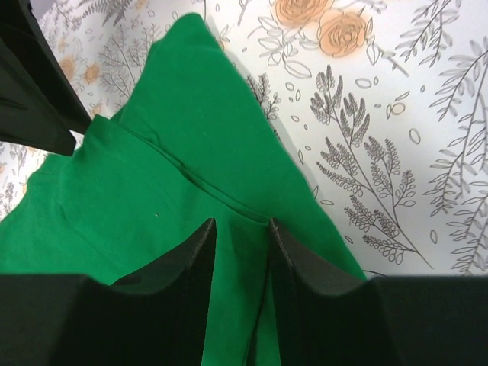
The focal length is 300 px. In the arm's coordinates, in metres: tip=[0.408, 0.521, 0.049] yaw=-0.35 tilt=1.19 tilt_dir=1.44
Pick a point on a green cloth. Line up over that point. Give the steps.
Green cloth: at (175, 130)
Spot straight below the gripper: (254, 228)
Offset right in the image ≈ -0.056 m
Offset up in the image ≈ 0.068 m
Image right, in the arm's axes = (cos(yaw), sin(yaw)) = (cos(-0.35), sin(-0.35)) = (0.939, -0.343)
Image up, in the arm's axes = (-sin(yaw), cos(yaw)) = (0.343, 0.939)
Move = offset right × image right + offset up × image up = -0.056 × (0.939, -0.343) + 0.068 × (0.343, 0.939) = (-0.029, 0.083) m
Target = tip + move = (0.408, 0.521) + (-0.029, 0.083) = (0.379, 0.604) m
Length of the move = √((-0.029)² + 0.083²) = 0.088 m
Lined up to begin with (within 0.02 m)? 0.088 ≥ 0.02, so no
